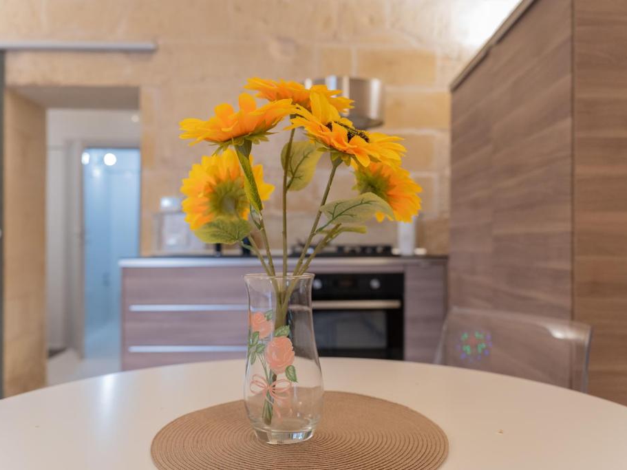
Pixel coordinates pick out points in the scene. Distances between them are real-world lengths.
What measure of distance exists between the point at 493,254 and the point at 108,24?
2.63 m

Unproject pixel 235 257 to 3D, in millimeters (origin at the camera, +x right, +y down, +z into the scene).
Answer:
(-404, 113, 2857)

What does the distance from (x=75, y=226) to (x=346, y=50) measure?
2.89 meters

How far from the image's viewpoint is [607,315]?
4.93 feet

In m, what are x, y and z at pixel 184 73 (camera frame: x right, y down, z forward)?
(-0.78, -0.97, 3.35)

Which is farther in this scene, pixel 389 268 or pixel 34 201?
pixel 34 201

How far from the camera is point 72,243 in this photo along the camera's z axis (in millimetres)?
4869

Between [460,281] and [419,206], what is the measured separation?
2.03 metres

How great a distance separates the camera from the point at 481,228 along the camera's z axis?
7.78 feet

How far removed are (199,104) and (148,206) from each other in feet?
2.24

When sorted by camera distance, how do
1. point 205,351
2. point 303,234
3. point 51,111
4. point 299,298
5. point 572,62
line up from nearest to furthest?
point 299,298
point 572,62
point 205,351
point 303,234
point 51,111

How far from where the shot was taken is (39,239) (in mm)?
3711

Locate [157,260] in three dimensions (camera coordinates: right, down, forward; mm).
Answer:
(-796, 130, 2828)

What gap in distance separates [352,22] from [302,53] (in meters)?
0.36

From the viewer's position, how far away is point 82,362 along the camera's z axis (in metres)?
4.32

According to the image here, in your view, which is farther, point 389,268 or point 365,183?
point 389,268

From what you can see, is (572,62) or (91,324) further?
(91,324)

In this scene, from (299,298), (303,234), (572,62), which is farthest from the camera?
(303,234)

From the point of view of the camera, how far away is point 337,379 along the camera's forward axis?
3.24 ft

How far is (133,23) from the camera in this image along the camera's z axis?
11.0 feet

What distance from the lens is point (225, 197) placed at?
0.73 m

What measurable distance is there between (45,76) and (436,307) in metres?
2.63

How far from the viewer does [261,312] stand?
2.09 feet
